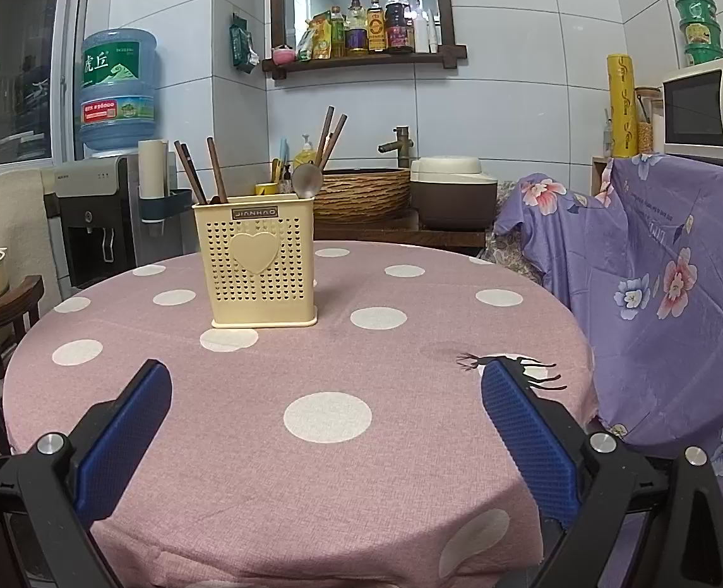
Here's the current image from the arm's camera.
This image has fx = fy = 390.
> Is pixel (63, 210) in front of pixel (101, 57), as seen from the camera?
no
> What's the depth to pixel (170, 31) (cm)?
Somewhere near 95.2 centimetres.
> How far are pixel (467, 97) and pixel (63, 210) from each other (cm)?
The distance is about 144.6 centimetres.
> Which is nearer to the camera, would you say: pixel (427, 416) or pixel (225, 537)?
Pixel (225, 537), it seems.
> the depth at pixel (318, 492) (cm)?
Close to 23.0 centimetres.
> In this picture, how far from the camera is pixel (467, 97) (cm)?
124.7 centimetres or so.
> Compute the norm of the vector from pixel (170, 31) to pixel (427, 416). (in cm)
approx 134.3 centimetres
